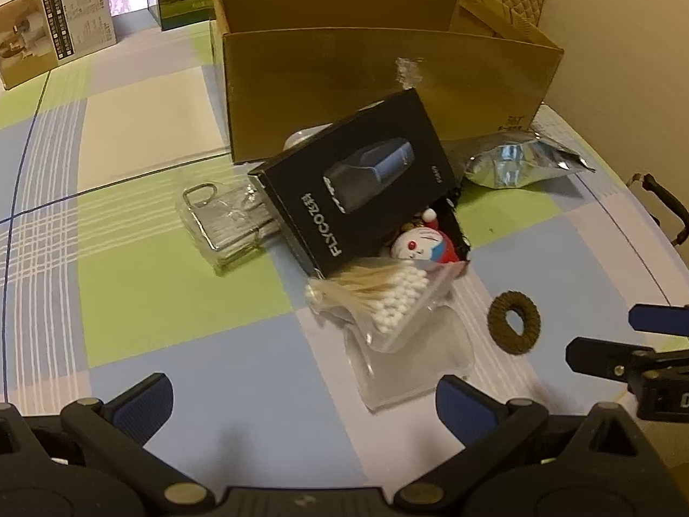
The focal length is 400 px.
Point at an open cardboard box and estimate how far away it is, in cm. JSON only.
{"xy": [386, 83], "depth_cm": 30.3}
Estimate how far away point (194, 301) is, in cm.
27.2
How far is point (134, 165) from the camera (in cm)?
34.2
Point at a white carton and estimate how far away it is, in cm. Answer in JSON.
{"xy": [46, 39], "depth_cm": 39.6}
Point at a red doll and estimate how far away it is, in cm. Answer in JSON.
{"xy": [427, 250], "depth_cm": 25.2}
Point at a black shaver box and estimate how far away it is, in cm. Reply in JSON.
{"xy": [359, 191], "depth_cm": 24.8}
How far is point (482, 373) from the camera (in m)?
0.253
